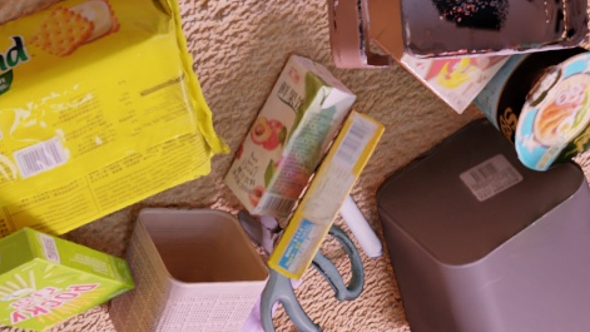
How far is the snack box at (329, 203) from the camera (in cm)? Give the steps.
Edges: (370, 117), (280, 273)
True size ≈ 14.6 cm
Size in the image = sqrt((370 - 280)^2 + (273 - 117)^2) = 180 px
Focal length ≈ 1150 px
Distance from the camera = focal length * true size / size in the image = 1150 * 14.6 / 180 = 93.3 cm
